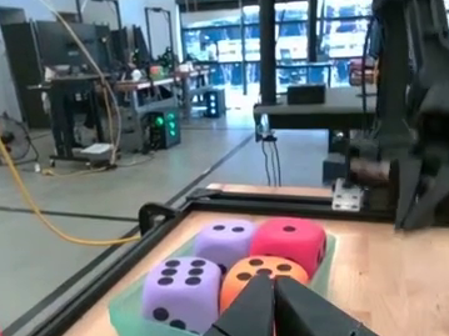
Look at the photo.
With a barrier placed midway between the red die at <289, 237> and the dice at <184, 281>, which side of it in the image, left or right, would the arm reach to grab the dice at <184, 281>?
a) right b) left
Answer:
b)
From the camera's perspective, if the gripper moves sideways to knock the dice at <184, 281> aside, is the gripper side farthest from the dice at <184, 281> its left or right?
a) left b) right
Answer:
b)
